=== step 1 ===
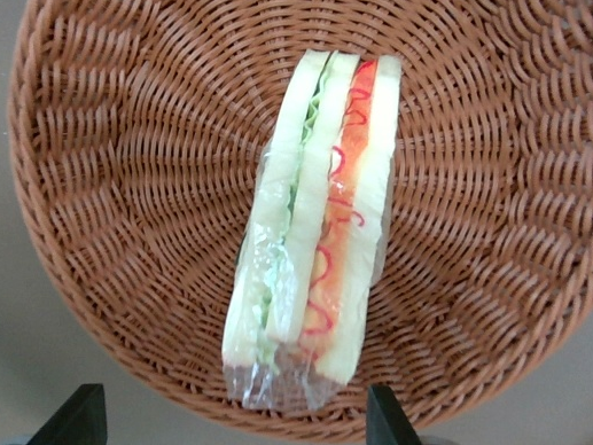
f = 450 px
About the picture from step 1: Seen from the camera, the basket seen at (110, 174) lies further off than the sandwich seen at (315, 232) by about 89 mm.
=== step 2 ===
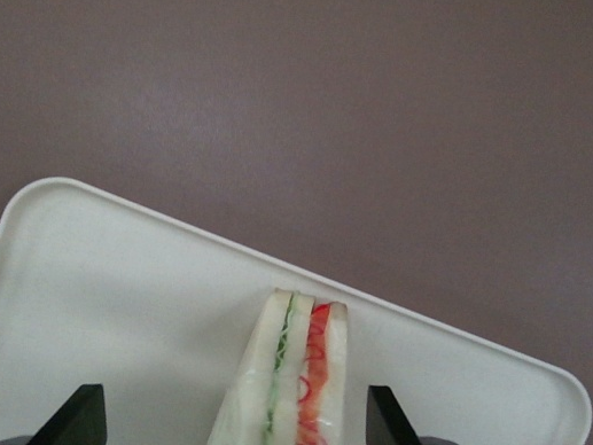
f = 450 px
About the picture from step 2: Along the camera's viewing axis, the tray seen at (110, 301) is 259 mm out.
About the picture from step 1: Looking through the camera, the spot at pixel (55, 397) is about 318 mm away.
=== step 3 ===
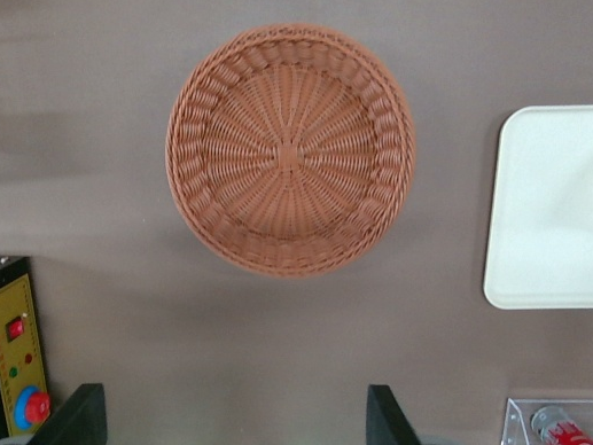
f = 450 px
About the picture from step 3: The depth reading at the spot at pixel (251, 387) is 655 mm.
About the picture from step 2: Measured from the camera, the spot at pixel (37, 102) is 256 mm away.
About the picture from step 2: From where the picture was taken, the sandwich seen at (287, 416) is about 195 mm away.
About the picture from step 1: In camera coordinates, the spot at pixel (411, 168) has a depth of 240 mm.
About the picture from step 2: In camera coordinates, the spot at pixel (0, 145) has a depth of 254 mm.
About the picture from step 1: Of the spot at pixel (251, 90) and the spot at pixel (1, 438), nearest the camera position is the spot at pixel (251, 90).
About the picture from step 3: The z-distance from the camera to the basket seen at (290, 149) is 570 mm.
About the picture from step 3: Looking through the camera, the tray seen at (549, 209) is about 598 mm away.
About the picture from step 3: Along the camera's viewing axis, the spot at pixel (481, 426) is 672 mm out.
